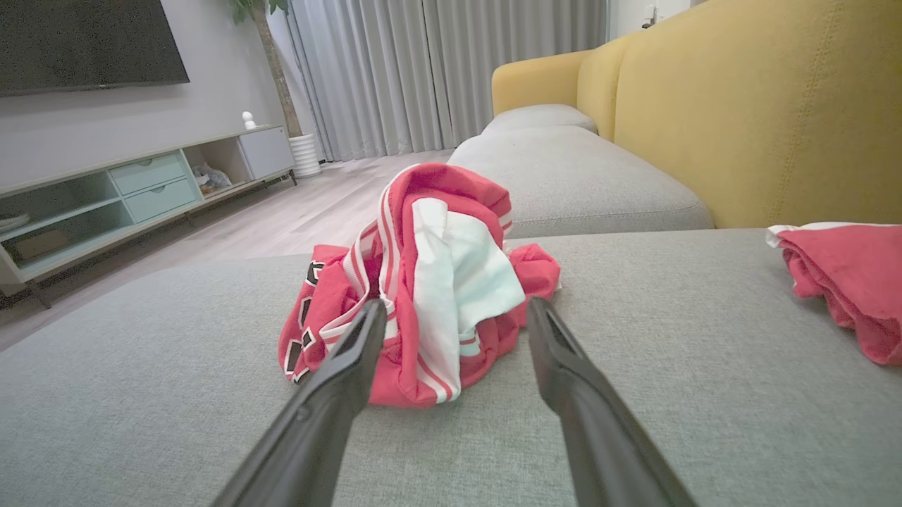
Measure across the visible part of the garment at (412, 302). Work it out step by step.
Actual size: about 12.7 cm
Opposite edges: (357, 239), (479, 378)
Apparent size = sqrt((479 - 357)^2 + (378 - 239)^2) = 185 px
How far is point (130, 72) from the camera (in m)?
1.960
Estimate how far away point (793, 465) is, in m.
0.157
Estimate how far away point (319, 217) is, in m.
2.067
